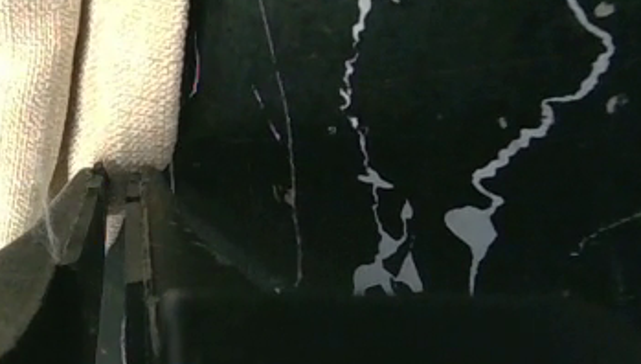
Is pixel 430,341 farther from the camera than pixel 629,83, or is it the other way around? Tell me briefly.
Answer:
Pixel 629,83 is deeper.
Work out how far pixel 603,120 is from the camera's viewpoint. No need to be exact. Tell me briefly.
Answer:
Depth: 10 cm.
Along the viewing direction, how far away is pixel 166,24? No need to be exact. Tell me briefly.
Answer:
12 cm from the camera.
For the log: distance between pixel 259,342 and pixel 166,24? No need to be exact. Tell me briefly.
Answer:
approx 10 cm
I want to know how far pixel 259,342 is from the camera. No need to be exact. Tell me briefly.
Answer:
The camera is 3 cm from pixel 259,342.
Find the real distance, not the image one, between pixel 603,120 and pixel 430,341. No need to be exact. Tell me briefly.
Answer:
Around 7 cm, point to point.
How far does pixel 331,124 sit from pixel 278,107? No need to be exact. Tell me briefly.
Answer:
My estimate is 1 cm.
